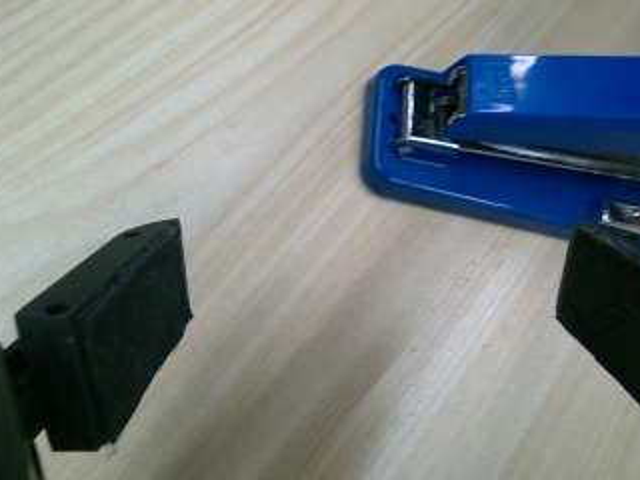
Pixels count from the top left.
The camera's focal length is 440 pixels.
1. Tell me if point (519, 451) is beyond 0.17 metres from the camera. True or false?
False
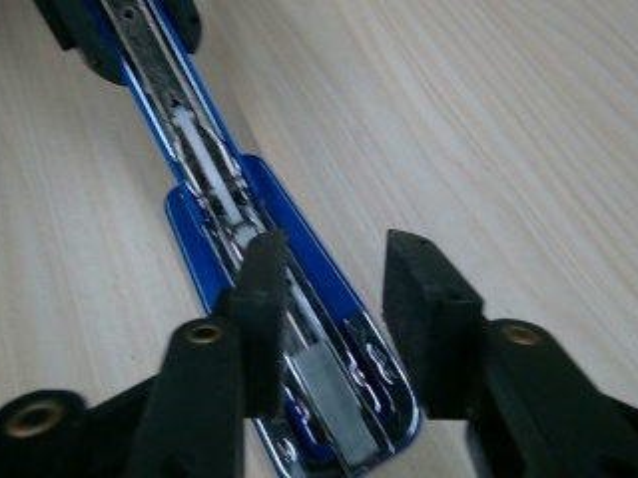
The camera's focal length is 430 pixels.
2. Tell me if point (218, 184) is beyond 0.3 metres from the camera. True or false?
False
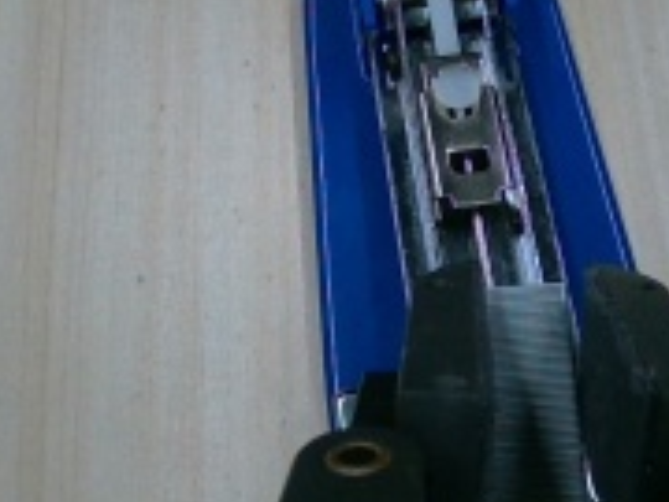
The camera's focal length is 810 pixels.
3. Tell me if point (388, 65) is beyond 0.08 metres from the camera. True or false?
True
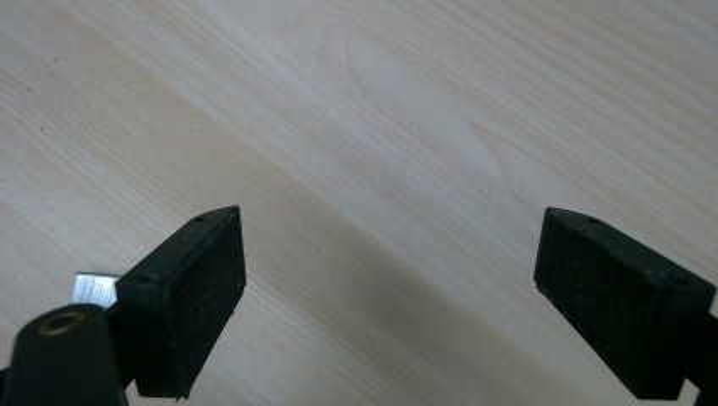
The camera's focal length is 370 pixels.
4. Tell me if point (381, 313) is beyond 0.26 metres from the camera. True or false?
False
